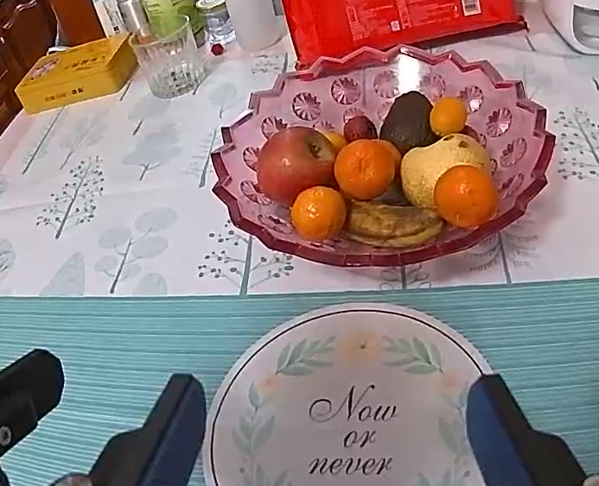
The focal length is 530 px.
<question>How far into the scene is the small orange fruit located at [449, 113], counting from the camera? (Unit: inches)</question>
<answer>About 16.2 inches.</answer>
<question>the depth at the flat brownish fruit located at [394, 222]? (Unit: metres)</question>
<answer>Somewhere near 0.376 metres.</answer>
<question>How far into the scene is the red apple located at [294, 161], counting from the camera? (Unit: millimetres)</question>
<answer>401 millimetres, roughly.</answer>
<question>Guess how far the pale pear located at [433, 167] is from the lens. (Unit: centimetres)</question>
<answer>37.7 centimetres or so.</answer>
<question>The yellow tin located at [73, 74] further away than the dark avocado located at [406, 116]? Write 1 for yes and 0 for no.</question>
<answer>1</answer>
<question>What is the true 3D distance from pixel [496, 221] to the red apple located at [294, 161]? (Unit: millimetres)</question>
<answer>Estimated: 159 millimetres.</answer>
